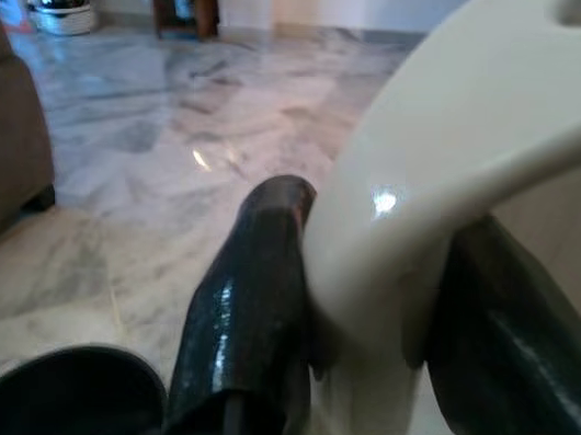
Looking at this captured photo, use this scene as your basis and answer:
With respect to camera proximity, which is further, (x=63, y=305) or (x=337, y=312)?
(x=63, y=305)

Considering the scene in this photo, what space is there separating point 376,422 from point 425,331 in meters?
0.03

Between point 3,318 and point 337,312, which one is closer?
point 337,312

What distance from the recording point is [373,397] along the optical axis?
3.03 inches

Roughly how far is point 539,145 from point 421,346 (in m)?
0.04

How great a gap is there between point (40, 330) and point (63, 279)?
6.06 inches

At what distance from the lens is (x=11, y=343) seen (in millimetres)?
975

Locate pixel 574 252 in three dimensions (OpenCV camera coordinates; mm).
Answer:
(559, 69, 861)

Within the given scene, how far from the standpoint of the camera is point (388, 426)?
0.288ft

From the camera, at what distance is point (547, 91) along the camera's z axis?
0.215 ft

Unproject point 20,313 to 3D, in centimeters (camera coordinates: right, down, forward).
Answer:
(-61.5, 21.9, 103.6)

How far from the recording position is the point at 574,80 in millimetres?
63

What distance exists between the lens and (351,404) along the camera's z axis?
0.08 metres

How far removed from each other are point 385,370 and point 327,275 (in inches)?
0.87

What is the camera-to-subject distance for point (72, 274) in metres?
1.13

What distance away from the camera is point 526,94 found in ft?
0.22
